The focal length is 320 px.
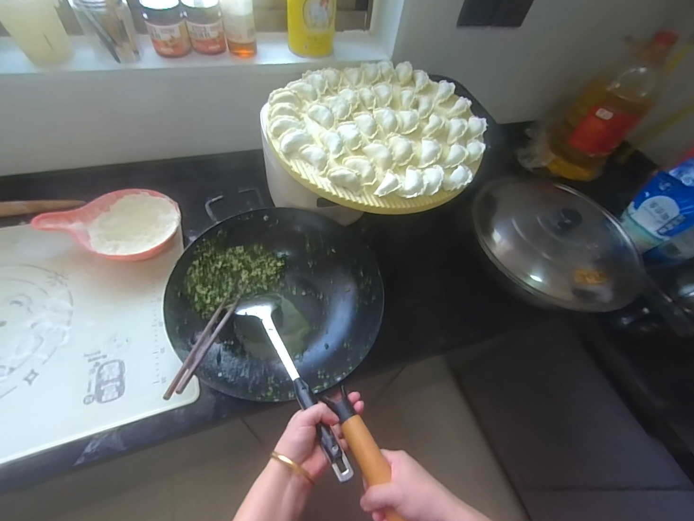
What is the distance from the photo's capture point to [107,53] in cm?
59.2

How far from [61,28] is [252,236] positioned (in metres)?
0.477

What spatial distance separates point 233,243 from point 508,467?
1.079m

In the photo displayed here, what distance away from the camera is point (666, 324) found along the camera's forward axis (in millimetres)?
678

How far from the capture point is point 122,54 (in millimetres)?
599

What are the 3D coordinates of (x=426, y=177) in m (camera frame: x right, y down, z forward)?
(0.130, -0.135, 0.528)

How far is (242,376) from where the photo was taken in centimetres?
50.3

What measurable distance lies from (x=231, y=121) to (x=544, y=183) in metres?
0.821

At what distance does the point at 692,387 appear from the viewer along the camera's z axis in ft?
2.140

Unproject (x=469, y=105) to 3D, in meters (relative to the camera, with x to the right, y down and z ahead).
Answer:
(0.236, -0.299, 0.626)

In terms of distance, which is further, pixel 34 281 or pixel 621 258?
pixel 621 258

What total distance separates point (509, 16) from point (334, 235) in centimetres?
63.9

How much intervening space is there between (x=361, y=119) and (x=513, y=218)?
353 mm

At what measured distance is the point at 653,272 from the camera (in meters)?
0.722

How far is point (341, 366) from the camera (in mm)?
507

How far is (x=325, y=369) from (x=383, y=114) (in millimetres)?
464

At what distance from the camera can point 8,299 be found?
550 mm

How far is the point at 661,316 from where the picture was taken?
0.677 metres

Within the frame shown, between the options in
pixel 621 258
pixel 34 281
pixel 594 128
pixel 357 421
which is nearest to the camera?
pixel 357 421

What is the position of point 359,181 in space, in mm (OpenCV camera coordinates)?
(20, -125, 510)

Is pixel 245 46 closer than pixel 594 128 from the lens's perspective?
Yes

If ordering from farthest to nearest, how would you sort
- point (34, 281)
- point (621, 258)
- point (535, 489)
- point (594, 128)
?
1. point (535, 489)
2. point (594, 128)
3. point (621, 258)
4. point (34, 281)

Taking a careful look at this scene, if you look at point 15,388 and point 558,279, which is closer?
point 15,388
